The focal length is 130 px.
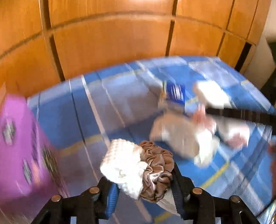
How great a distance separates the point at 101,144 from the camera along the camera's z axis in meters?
0.207

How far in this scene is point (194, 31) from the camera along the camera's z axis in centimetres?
44.1

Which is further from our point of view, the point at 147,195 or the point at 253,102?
the point at 253,102

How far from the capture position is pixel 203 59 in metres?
0.490

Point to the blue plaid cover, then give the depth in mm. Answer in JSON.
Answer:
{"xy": [103, 113], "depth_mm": 249}

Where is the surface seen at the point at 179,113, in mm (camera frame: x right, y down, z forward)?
(85, 2, 259)

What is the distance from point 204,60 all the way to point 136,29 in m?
0.310

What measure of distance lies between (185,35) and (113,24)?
29.1cm

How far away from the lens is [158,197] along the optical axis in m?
0.086

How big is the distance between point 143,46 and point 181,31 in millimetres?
168

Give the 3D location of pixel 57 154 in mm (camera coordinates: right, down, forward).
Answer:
(-132, 64, 178)

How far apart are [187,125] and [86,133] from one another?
169 millimetres

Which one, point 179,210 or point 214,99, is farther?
point 214,99

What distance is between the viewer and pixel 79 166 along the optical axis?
176 mm

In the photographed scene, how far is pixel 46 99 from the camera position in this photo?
27.4 cm

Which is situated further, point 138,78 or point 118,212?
point 138,78

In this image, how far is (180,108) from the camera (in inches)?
10.00

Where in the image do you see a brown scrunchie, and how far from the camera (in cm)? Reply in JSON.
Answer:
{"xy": [157, 169], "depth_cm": 9.1}

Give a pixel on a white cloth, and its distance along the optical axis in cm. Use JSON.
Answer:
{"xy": [123, 164], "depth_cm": 8.8}

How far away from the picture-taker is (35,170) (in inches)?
3.26
